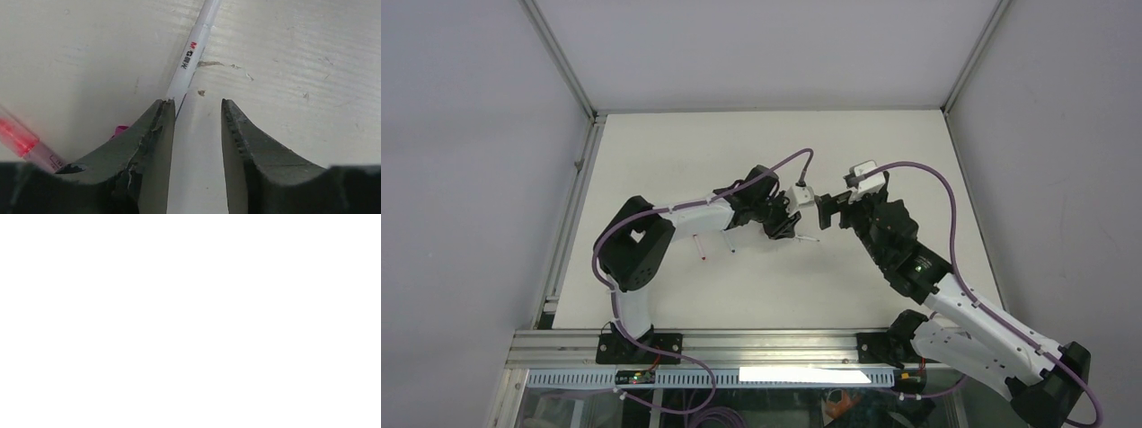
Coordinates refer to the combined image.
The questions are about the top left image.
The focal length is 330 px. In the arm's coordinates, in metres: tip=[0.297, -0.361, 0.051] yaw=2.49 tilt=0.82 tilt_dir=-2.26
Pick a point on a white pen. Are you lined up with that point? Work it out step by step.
White pen: at (201, 30)
Going straight down, the gripper lands at: (196, 96)
Gap right in the image ≈ 0.004 m
Gap up in the image ≈ 0.037 m
Image right, in the arm's axes = (cos(yaw), sin(yaw)) = (cos(2.49), sin(2.49)) = (-0.795, 0.606)
Image up, in the arm's axes = (-sin(yaw), cos(yaw)) = (-0.606, -0.795)
Move = gap right · image right + gap up · image up = 0.004 · (-0.795, 0.606) + 0.037 · (-0.606, -0.795) = (-0.026, -0.027) m
New position = tip + move = (0.297, -0.361) + (-0.026, -0.027) = (0.271, -0.388) m
Length of the move = √((-0.026)² + (-0.027)²) = 0.037 m
Lined up (within 0.02 m)? 0.037 ≥ 0.02, so no
